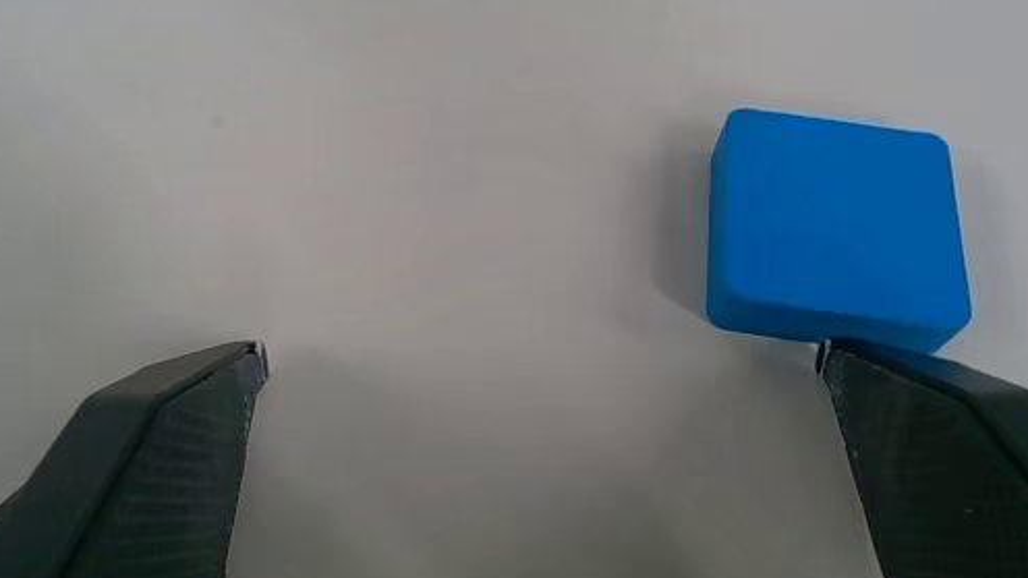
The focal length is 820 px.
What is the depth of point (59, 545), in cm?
5.8
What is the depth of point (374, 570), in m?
0.093
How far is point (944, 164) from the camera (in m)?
0.104
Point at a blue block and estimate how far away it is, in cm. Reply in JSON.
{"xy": [836, 237], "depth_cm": 10.0}
